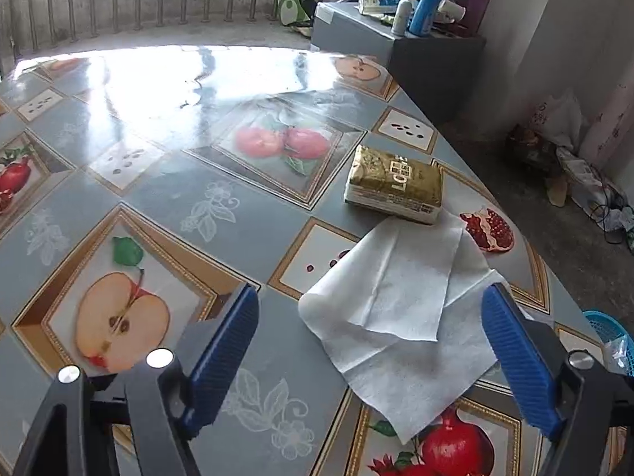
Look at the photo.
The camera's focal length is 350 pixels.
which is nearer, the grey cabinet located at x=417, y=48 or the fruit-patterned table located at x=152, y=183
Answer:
The fruit-patterned table.
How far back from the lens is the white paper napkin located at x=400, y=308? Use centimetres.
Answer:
22.4cm.
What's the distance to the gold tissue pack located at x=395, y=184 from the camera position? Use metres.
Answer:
0.266m.
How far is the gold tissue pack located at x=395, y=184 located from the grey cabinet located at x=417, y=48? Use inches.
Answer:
32.1in.
